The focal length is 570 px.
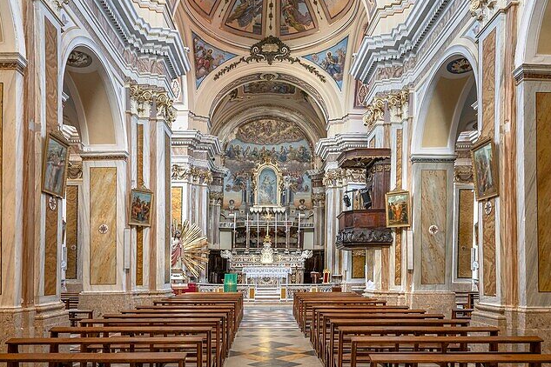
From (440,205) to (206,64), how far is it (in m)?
14.7

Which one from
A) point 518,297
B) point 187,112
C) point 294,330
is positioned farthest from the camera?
point 187,112

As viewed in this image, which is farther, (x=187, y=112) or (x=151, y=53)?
(x=187, y=112)

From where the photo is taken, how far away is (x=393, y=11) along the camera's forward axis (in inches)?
555

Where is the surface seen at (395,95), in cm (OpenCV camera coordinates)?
(281, -208, 1355)

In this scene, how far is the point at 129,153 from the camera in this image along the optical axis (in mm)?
12288

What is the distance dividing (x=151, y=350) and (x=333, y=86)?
794 inches

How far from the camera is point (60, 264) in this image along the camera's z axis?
8.38 meters

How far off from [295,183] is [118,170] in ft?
73.4

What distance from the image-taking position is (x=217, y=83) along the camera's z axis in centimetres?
2518

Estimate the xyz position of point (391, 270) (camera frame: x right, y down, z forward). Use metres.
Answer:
(2.63, 1.97, 13.21)

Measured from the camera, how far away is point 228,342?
842cm

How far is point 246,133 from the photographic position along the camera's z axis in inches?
1338

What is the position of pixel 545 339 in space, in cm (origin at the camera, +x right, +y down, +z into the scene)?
(312, 181, 678)

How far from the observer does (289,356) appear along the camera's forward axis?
8.00 meters

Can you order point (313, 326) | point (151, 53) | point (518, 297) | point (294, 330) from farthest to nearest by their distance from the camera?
point (151, 53) → point (294, 330) → point (313, 326) → point (518, 297)

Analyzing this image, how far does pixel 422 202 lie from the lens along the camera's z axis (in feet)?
41.2

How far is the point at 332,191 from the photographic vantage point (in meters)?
25.7

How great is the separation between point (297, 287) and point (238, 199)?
1072cm

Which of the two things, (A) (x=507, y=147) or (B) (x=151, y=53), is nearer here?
(A) (x=507, y=147)

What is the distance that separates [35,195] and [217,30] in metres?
17.6

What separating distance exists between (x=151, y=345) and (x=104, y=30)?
26.2ft

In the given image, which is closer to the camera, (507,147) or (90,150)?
(507,147)
